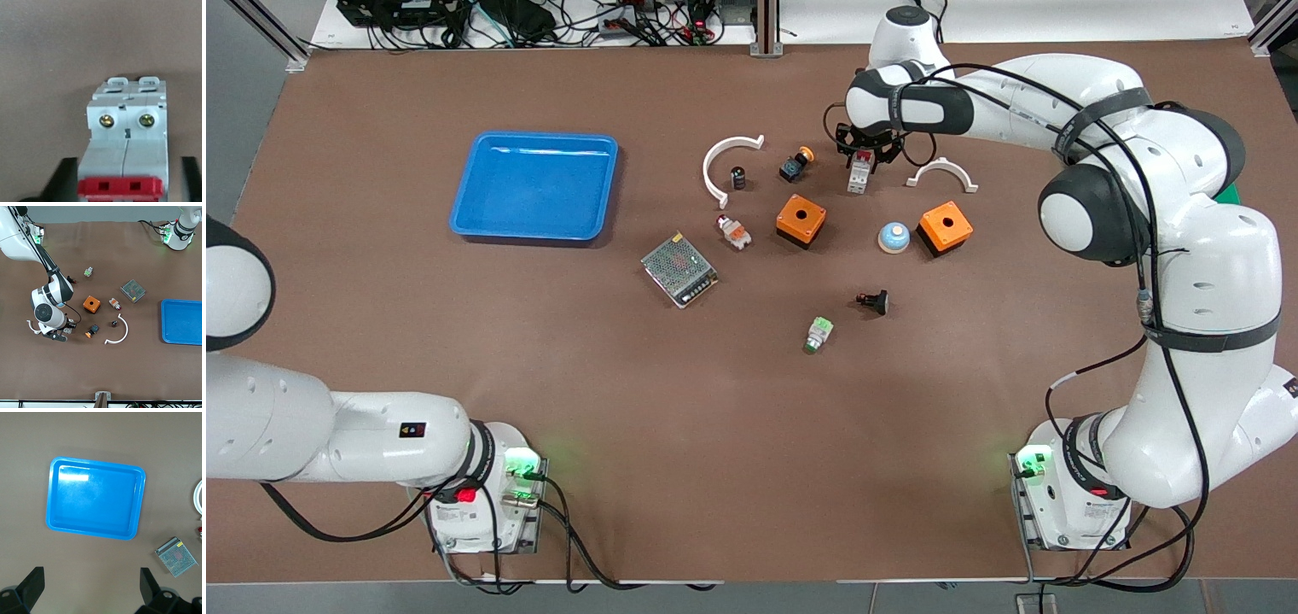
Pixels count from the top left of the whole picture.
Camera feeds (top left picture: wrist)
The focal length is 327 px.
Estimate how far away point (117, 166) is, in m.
0.128
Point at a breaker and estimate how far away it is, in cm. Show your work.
Position in the image: (127, 161)
Edges: (78, 166), (168, 165)
Span in the image = √((168 − 78)² + (166 − 165)²) = 90 px
True span ≈ 3.6 cm
Depth = focal length × true span ÷ span in the image = 327 × 3.6 ÷ 90 = 13.1 cm
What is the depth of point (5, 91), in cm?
18.8
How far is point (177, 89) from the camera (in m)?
0.184
